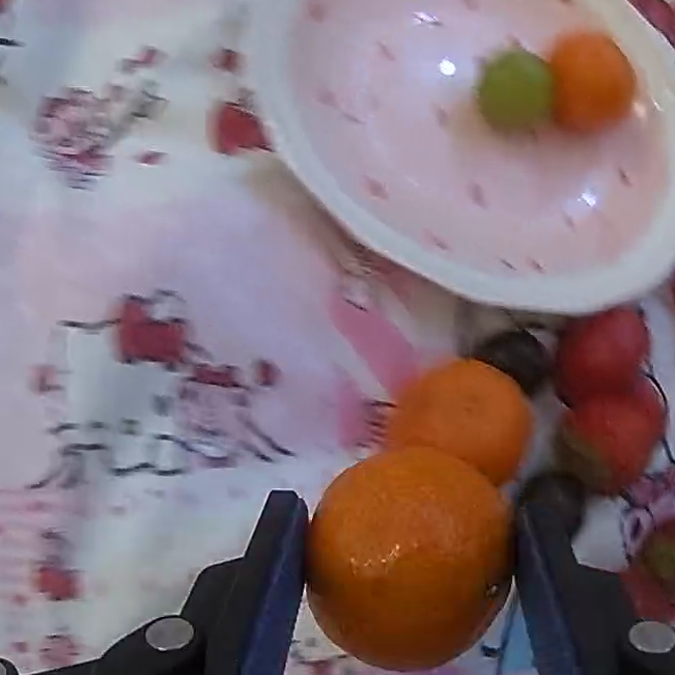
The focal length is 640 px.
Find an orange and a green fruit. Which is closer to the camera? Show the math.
Orange: at (406, 546), depth ~ 10.2 cm
Green fruit: at (516, 83), depth ~ 23.0 cm
Comparison: 10.2 < 23.0
Closer: orange
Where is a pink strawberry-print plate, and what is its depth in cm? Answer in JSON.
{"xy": [372, 36], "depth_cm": 24.4}
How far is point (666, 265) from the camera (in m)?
0.230
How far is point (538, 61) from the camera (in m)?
0.234
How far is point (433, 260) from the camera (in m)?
0.204
